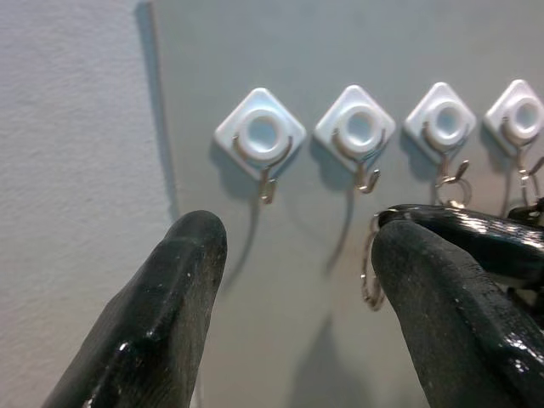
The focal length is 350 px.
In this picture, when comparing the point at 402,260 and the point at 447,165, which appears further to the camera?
the point at 447,165

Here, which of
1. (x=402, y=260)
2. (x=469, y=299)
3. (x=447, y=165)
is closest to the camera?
(x=469, y=299)

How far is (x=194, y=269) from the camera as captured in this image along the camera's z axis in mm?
72

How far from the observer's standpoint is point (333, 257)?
8.11 inches

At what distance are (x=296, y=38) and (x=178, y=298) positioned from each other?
163mm

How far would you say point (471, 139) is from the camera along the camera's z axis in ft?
0.69

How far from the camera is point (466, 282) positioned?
6.7 cm

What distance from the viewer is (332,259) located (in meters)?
0.21

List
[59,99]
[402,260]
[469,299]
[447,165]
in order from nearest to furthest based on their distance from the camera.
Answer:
[469,299] → [402,260] → [59,99] → [447,165]

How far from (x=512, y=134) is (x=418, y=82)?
69 mm

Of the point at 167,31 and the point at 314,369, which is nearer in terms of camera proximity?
the point at 167,31

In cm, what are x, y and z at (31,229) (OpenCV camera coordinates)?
(-12.1, 1.3, 17.4)

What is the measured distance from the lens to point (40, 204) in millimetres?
174

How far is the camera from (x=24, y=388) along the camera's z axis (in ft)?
0.60

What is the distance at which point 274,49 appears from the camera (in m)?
0.18

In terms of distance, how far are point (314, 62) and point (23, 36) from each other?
0.465 feet

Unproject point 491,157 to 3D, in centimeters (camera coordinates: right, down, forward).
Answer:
(13.8, -2.9, 21.7)

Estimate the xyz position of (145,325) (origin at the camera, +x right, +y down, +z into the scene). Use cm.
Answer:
(-2.1, 2.1, 5.8)

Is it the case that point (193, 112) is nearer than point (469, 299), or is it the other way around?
point (469, 299)

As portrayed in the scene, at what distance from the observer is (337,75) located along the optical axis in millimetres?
191

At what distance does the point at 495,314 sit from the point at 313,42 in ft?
0.54

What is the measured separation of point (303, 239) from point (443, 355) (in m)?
0.13

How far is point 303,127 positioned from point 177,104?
68mm
